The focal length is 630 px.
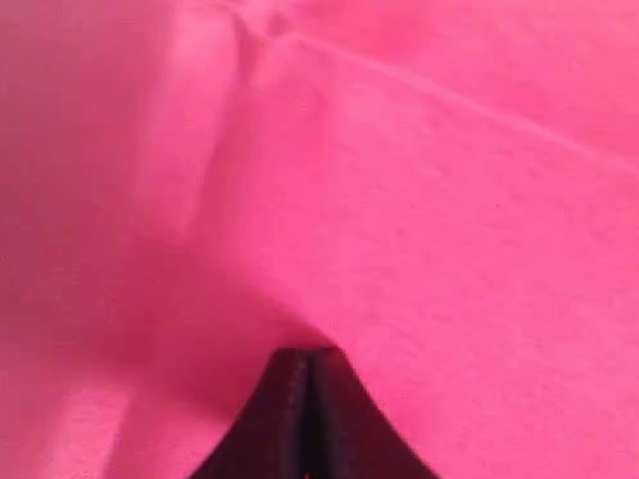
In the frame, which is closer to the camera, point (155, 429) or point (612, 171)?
point (612, 171)

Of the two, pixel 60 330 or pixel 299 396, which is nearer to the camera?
pixel 299 396

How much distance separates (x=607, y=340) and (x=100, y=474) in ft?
0.318

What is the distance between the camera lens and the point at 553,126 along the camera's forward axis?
10.0 centimetres

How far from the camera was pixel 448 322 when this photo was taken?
0.365 ft

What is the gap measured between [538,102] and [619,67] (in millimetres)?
12

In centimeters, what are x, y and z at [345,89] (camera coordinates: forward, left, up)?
(10.1, -0.4, 2.4)

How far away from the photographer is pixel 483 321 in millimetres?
111

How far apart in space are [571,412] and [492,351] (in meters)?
0.018

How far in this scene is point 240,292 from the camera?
0.370ft

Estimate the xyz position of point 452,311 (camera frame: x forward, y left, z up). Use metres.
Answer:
(0.110, -0.023, -0.012)

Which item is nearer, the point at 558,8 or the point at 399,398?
the point at 558,8

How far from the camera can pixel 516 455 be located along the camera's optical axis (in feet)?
0.383

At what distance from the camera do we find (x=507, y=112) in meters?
0.100

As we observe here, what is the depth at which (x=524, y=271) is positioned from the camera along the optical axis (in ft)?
0.352

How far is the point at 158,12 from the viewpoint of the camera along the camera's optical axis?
10.0 centimetres

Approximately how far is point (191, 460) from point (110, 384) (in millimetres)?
21

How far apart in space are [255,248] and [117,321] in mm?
30

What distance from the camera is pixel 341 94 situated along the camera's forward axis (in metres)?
0.102

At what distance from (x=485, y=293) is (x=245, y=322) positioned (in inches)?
1.67

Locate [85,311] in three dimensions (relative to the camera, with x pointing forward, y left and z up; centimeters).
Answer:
(11.6, 4.3, -1.3)
